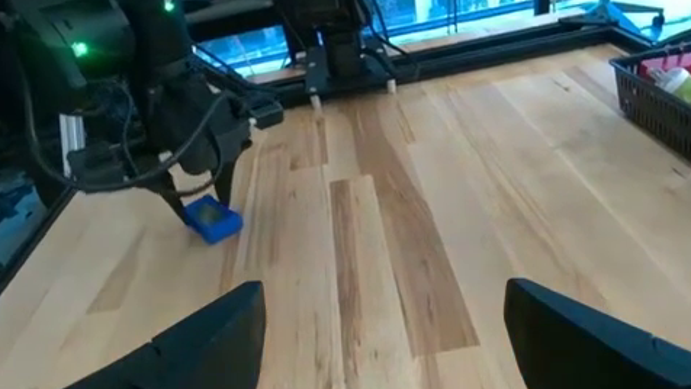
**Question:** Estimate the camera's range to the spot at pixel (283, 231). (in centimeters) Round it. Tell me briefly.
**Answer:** From where the picture was taken, the spot at pixel (283, 231) is about 43 centimeters away.

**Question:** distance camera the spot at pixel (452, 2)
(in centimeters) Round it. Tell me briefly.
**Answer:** The spot at pixel (452, 2) appears at a camera distance of 331 centimeters.

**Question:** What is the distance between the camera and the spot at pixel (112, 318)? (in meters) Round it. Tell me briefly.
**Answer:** The camera sees the spot at pixel (112, 318) at a depth of 0.37 meters.

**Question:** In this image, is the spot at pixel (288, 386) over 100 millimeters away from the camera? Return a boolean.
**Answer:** true

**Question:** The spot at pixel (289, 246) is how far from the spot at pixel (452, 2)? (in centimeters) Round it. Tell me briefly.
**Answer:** distance from the spot at pixel (452, 2) to the spot at pixel (289, 246) is roughly 331 centimeters

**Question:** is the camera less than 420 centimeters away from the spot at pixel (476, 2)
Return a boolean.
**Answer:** true

